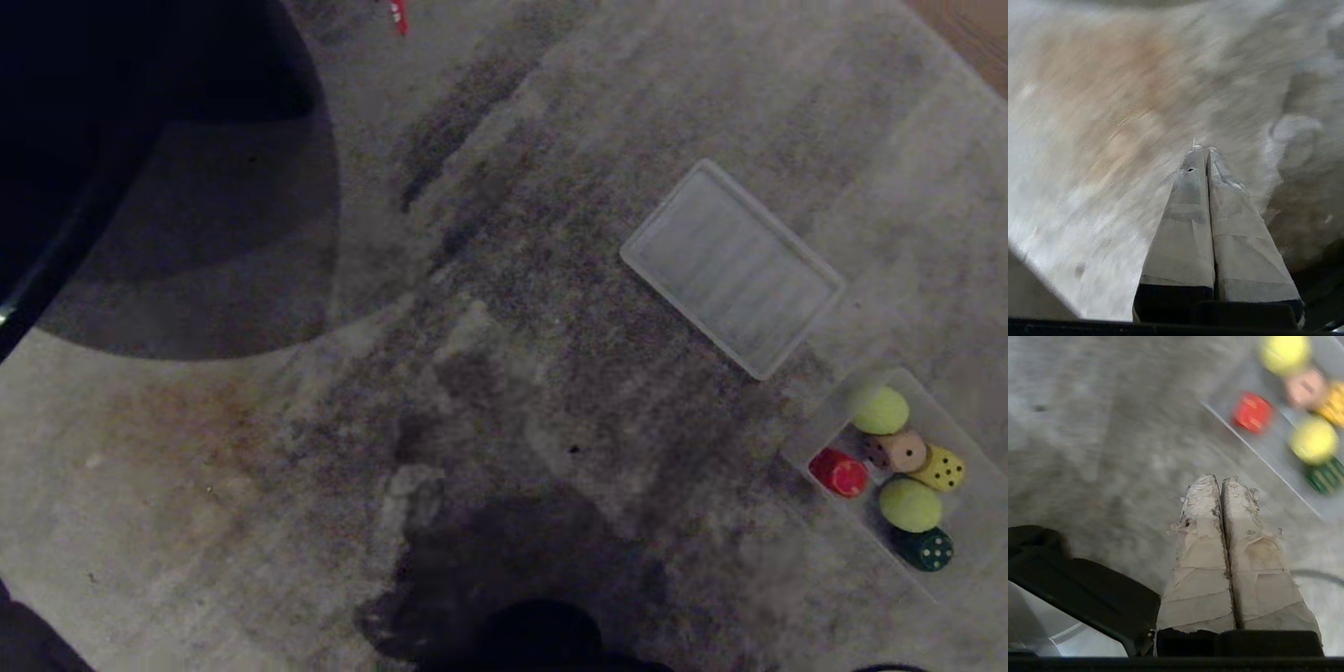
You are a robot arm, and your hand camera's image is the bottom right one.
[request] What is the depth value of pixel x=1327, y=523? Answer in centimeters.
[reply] Pixel x=1327, y=523 sits about 51.1 cm away.
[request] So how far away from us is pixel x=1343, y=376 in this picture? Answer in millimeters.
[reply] Roughly 410 mm.
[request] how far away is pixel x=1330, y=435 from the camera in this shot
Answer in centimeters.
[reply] It's 41.8 cm away.
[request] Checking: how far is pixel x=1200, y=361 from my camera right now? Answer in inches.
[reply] Somewhere near 18.2 in.
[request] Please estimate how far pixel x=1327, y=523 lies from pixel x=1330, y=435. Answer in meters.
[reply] Straight line: 0.168 m.
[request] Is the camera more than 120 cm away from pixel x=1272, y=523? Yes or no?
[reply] no
